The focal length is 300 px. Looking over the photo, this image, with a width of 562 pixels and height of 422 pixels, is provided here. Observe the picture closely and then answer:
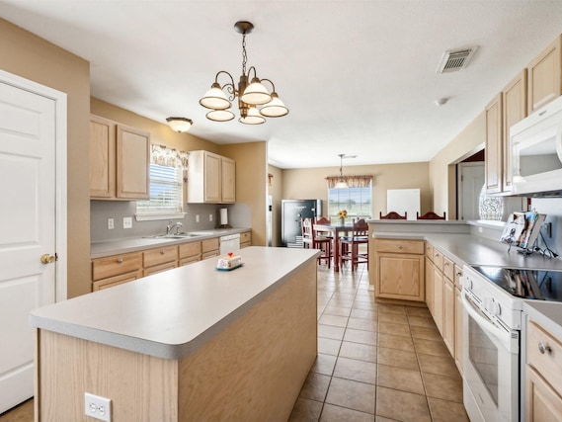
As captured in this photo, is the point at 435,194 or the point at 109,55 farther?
the point at 435,194

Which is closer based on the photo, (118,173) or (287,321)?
(287,321)

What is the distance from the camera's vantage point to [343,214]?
245 inches

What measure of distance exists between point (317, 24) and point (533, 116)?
1393 millimetres

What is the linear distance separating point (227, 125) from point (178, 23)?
2275mm

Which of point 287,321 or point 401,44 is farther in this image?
point 401,44

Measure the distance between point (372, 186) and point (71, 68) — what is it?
742 cm

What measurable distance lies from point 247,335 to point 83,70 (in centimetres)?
243

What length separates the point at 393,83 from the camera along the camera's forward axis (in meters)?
2.88

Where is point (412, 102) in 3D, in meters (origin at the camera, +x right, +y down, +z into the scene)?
(1.47, -1.22, 3.40)

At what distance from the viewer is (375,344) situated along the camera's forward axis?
8.99ft

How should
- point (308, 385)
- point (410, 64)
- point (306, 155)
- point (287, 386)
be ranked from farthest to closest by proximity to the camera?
point (306, 155), point (410, 64), point (308, 385), point (287, 386)

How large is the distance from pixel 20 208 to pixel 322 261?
5.48m

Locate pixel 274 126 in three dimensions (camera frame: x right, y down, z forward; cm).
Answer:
(-11, -123, 428)

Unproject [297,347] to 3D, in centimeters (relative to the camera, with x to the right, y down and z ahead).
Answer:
(11, 90, 196)

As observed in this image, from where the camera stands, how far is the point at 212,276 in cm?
158

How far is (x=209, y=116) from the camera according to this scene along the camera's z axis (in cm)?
211

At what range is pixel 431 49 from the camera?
2280mm

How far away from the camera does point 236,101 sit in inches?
129

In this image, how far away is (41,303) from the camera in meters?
1.99

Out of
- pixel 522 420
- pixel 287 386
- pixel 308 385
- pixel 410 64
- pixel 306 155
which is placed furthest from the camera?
pixel 306 155

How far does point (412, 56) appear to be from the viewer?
2.37 metres

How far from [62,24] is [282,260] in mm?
2097
